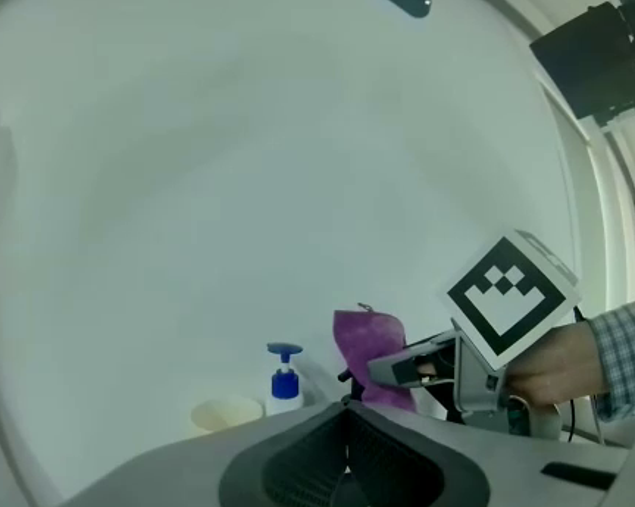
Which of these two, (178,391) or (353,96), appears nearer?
(178,391)

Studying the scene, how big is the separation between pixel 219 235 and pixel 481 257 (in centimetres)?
27.9

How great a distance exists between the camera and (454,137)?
0.393 meters

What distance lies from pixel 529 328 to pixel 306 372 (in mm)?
257

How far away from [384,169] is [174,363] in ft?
1.349

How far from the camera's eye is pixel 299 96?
335 millimetres

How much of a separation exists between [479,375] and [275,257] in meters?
0.250

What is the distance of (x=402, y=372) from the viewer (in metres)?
0.162

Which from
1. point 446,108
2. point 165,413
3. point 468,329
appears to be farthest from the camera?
point 446,108

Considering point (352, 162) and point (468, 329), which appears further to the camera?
point (352, 162)

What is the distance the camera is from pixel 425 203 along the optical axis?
348mm

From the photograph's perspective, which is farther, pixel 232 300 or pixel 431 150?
pixel 431 150

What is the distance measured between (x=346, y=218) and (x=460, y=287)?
0.212m

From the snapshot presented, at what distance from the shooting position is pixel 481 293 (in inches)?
4.32

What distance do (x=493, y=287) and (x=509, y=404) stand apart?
3.28 inches

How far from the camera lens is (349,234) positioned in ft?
1.023

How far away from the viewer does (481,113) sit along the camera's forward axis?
43.4 cm

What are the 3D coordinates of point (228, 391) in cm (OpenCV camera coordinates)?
(-11.9, 17.5, 24.5)

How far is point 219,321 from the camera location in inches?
10.26

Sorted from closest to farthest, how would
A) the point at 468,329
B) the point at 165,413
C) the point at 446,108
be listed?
the point at 468,329 → the point at 165,413 → the point at 446,108

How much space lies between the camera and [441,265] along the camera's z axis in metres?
0.336

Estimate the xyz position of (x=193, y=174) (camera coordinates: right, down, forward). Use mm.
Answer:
(-169, -112, 285)

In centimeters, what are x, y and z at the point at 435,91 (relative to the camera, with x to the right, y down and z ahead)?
(24.9, -36.8, 40.8)
